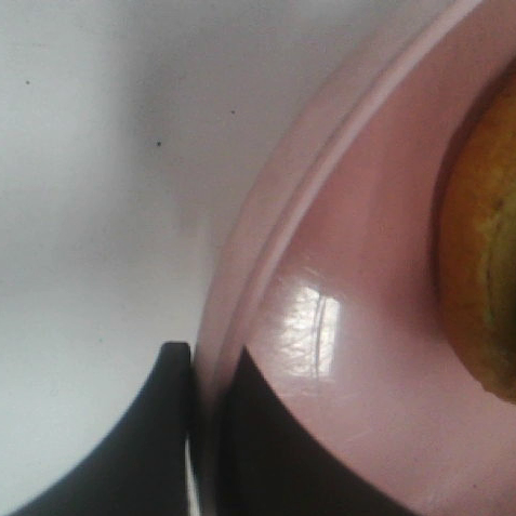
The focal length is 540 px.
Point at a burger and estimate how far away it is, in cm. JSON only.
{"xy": [497, 242], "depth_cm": 11.9}
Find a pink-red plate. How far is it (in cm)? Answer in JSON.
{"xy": [360, 326], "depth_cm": 12.9}
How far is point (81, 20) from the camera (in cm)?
13.5
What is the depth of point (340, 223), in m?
0.12
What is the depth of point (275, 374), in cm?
12.3
